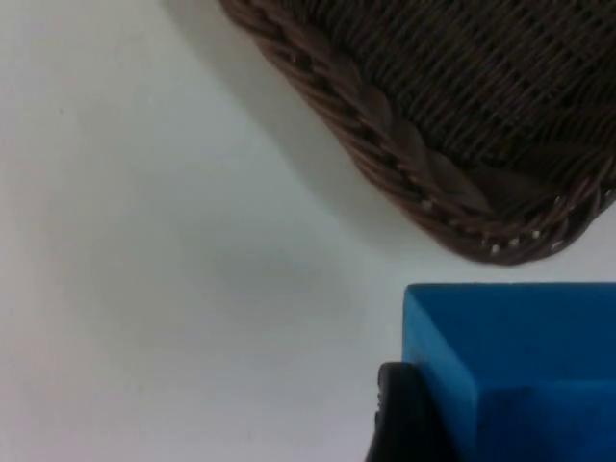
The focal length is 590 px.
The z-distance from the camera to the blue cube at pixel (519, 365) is 8.3 centimeters.
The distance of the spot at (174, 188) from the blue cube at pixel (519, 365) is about 21.3 centimeters.
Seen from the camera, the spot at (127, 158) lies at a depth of 27.2 centimeters.
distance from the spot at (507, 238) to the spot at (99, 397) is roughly 18.3 centimeters
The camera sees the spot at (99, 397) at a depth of 26.0 centimeters.
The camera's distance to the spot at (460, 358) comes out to 8.7 centimeters.
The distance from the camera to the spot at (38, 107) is 27.4 centimeters.
